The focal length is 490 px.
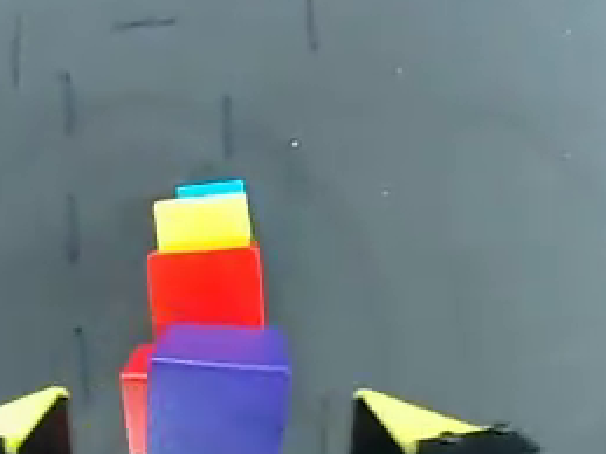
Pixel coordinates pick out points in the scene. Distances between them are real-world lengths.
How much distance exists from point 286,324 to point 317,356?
0.03 meters

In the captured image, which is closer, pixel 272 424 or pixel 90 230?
pixel 272 424

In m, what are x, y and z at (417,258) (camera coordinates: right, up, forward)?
(0.062, -0.017, 0.259)

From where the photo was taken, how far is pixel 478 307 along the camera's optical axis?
266 millimetres

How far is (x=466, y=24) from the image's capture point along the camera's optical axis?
0.26 meters

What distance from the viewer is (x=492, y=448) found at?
78mm

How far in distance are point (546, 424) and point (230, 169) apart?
0.26 m

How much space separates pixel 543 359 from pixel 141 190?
10.16 inches

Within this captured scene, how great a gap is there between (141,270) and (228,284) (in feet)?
0.42

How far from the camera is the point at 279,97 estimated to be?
245 mm

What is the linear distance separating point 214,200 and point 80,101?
0.13 meters

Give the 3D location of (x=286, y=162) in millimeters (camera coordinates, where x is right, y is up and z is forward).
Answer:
(-8, 32, 248)

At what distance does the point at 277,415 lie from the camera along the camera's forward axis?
0.10 m

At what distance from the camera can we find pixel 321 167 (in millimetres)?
250

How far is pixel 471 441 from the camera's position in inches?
3.22

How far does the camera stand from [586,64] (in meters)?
0.27

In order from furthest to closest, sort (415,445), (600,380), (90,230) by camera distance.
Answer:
(600,380)
(90,230)
(415,445)

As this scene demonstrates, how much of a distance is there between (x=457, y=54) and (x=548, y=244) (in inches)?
4.78

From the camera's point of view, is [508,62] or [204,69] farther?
[508,62]

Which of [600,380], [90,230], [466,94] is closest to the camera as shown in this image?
[90,230]

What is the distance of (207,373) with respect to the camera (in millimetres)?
94

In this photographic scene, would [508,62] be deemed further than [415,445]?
Yes

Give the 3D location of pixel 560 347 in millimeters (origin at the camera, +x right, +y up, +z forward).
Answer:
(166, -75, 276)
